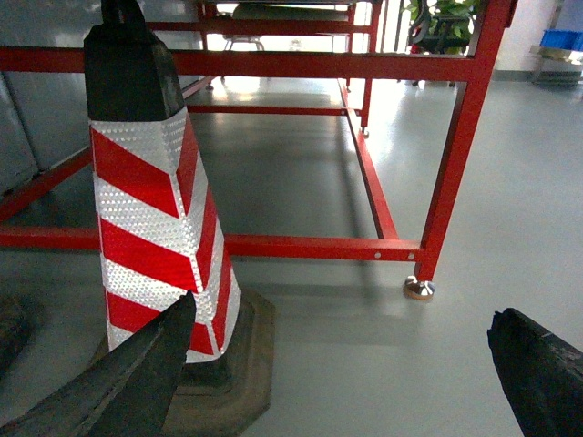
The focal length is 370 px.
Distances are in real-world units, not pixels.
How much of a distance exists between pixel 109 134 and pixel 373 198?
770 millimetres

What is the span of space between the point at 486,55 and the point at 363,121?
1.38 metres

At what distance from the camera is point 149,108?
1.521ft

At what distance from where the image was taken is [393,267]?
1036 mm

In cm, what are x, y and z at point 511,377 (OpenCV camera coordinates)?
(5.6, 4.0, 9.5)

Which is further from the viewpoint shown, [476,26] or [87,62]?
[476,26]

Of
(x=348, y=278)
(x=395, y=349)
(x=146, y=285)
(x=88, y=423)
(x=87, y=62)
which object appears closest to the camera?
(x=88, y=423)

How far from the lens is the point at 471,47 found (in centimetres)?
64.9

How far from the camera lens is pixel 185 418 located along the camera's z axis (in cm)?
62.5

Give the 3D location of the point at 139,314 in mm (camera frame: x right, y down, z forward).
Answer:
(-256, 144, 588)

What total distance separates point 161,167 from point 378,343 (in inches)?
23.20

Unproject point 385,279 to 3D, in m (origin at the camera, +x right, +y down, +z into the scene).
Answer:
(0.237, 0.147, 0.988)

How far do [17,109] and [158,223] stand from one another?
3.584ft

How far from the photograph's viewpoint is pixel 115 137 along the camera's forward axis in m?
0.47

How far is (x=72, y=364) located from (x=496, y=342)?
0.86 metres

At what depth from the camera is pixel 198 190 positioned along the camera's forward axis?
577 millimetres

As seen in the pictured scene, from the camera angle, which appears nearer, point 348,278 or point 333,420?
point 333,420

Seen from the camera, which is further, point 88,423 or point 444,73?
point 444,73

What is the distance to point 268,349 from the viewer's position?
754 mm

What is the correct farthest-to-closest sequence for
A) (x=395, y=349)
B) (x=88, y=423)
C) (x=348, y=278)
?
(x=348, y=278)
(x=395, y=349)
(x=88, y=423)

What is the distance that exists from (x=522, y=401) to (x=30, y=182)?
4.767ft

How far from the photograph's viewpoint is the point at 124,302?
0.58 m

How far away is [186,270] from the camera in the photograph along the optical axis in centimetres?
55.7
